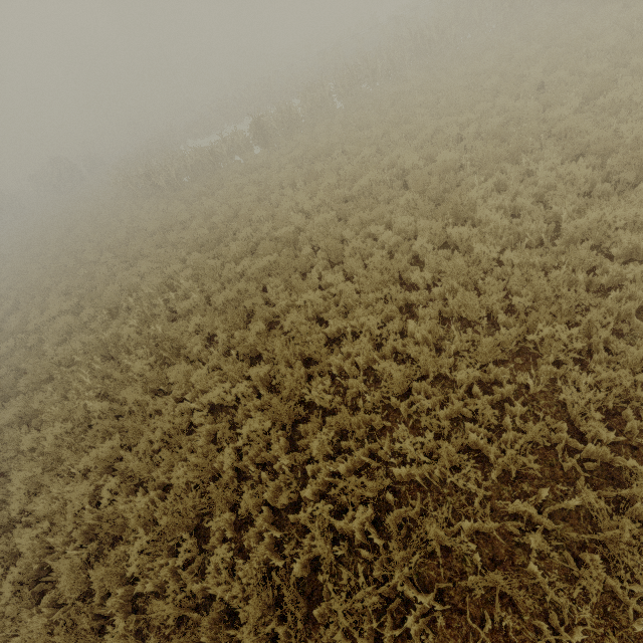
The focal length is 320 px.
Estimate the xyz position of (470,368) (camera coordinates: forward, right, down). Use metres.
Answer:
(5.29, 2.46, 0.77)

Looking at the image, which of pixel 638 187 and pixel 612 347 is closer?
pixel 612 347

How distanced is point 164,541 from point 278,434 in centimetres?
235

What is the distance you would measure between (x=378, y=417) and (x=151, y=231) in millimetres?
15946

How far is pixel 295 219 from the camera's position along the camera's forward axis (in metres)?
10.7

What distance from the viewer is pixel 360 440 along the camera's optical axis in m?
5.16

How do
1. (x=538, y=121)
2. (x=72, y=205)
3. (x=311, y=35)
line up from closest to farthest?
1. (x=538, y=121)
2. (x=72, y=205)
3. (x=311, y=35)

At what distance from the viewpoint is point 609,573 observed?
10.7 feet

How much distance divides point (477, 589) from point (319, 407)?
10.6 feet

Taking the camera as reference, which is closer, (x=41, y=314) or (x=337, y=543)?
(x=337, y=543)

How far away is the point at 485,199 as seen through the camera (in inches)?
314

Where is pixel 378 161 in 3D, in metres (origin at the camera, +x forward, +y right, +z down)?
(11.76, 2.08, -5.86)

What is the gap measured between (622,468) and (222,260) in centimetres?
1032

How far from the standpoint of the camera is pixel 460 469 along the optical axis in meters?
4.37

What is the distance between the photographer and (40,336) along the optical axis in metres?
12.2

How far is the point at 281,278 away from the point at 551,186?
6716 mm

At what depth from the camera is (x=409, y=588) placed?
11.5 ft

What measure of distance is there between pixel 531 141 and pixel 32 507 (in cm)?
1461

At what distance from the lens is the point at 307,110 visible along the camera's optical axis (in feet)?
64.4

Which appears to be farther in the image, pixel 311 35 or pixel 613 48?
pixel 311 35

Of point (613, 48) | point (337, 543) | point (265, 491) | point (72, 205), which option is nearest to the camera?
point (337, 543)

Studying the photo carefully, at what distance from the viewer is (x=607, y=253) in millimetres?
5809
